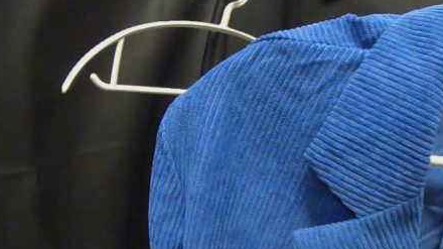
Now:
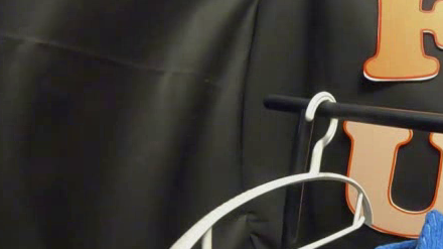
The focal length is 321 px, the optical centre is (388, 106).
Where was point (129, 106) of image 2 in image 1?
[123, 18]
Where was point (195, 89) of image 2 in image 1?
[181, 9]
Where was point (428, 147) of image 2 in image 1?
hidden
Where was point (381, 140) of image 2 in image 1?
hidden
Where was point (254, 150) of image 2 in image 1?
hidden
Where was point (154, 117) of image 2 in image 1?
hidden
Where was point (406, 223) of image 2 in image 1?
hidden
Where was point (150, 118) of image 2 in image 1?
hidden
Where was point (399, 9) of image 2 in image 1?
out of view
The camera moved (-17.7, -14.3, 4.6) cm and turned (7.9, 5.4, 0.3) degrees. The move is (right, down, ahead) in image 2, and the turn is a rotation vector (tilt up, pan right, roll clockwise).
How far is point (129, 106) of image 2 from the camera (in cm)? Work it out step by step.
Match in image 1: (123, 18)
Lens distortion: too large to triangulate
Estimated depth ≈ 40.0 cm
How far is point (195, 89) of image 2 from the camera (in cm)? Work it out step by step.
Match in image 1: (181, 9)
Lens distortion: too large to triangulate
Estimated depth ≈ 57.9 cm
